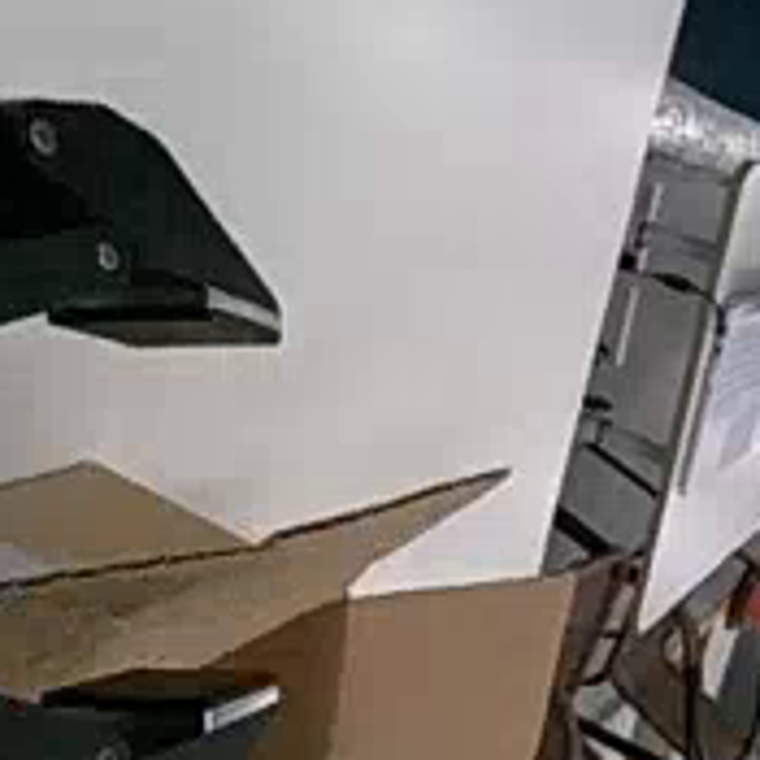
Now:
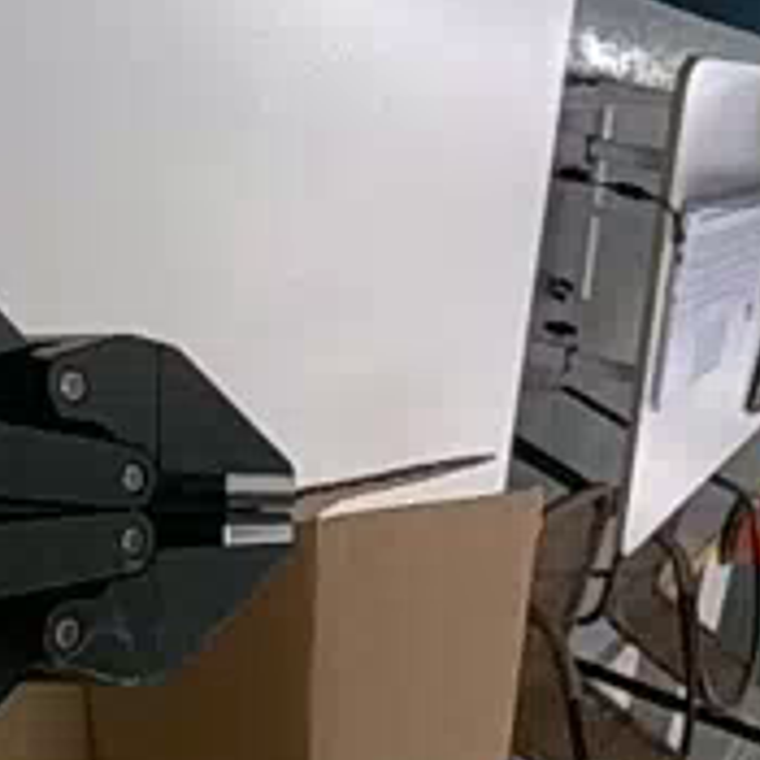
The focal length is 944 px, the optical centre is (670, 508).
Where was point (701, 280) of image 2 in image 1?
[737, 369]
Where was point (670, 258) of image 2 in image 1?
[710, 349]
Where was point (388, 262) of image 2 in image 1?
[452, 379]
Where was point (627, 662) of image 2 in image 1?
[624, 722]
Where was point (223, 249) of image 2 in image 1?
[305, 375]
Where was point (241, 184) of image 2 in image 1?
[328, 316]
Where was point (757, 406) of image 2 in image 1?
out of view
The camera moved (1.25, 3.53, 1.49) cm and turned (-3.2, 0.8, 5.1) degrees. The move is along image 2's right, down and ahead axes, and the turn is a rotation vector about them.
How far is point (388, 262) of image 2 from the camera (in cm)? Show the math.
Same point in image 1: (452, 379)
Lens distortion: small
Without the rotation = (452, 379) rotated by (3.2, -0.8, -5.1) degrees = (423, 345)
Parallax in y = 345 − 262 = 83 px
Pixels from centre = 345 − 508 = -163 px
Depth = (focal length × move down − pixels from centre × move ahead) / parallax = (944 × 3.53 − (-163) × 1.49) / 83 = (3332.32 − (-242.87)) / 83 = 3575.19 / 83 = 43.1 cm
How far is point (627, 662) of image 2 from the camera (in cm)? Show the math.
Same point in image 1: (624, 722)
Lens distortion: small
Without the rotation = (624, 722) rotated by (3.2, -0.8, -5.1) degrees = (628, 671)
Parallax in y = 671 − 662 = 9 px, too small to triangulate
Depth ≈ 409.7 cm
